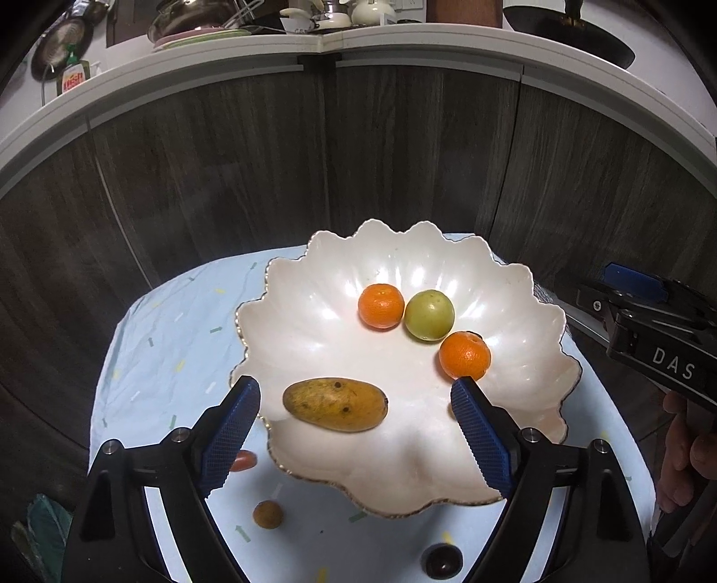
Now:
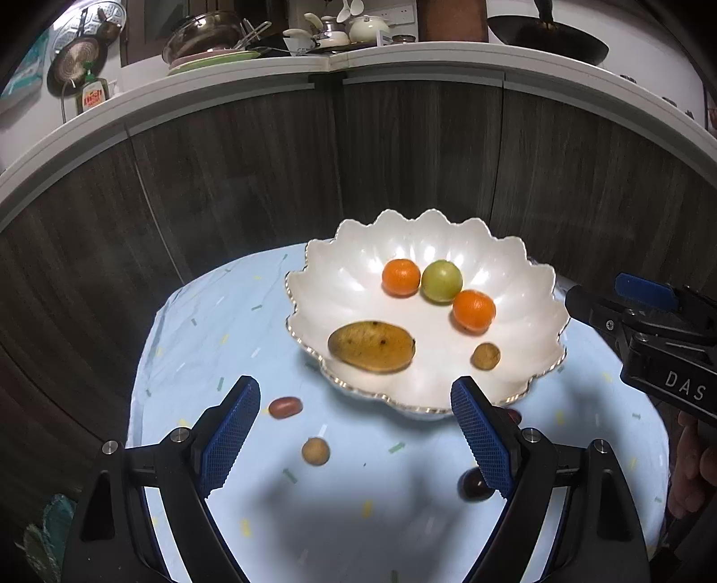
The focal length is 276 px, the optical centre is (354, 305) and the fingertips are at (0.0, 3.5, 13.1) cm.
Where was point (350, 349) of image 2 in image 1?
[306, 413]
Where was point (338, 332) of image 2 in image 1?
[293, 389]
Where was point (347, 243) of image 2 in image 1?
[319, 260]
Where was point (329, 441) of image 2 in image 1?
[283, 504]
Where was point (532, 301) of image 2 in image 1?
[535, 349]
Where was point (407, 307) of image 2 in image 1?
[385, 346]
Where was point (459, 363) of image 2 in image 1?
[440, 421]
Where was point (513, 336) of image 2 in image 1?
[508, 390]
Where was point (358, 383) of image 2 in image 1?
[311, 457]
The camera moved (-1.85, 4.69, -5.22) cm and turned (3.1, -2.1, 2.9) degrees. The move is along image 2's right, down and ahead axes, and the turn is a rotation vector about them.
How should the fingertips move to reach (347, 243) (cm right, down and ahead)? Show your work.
Match in image 1: (319, 260)
Lens distortion: small
With the camera's turn undone = (319, 260) rotated by (-3.1, 2.1, -2.9) degrees = (328, 277)
Parallax in y = 277 - 243 = 34 px
Pixels from centre = 277 - 305 = -28 px
Depth = (focal length * move down - pixels from centre * move ahead) / parallax = (276 * 4.69 - (-28) * (-5.22)) / 34 = (1294.44 - 146.16) / 34 = 1148.28 / 34 = 33.8 cm
Right of the camera ≈ -0.9 cm
Down from the camera ≈ -7.8 cm
Offset = (right, down, depth) - fingertips = (-0.9, -7.8, 33.8) - (0.0, 3.5, 13.1) = (-0.9, -11.3, 20.7) cm
Between the fingers? no
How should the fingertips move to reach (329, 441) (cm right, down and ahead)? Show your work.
Match in image 1: (283, 504)
Lens distortion: too large to triangulate
Depth ≈ 21.0 cm
Right of the camera ≈ -2.1 cm
Down from the camera ≈ 11.4 cm
Offset = (right, down, depth) - fingertips = (-2.1, 11.4, 21.0) - (0.0, 3.5, 13.1) = (-2.1, 7.9, 7.9) cm
Between the fingers? no
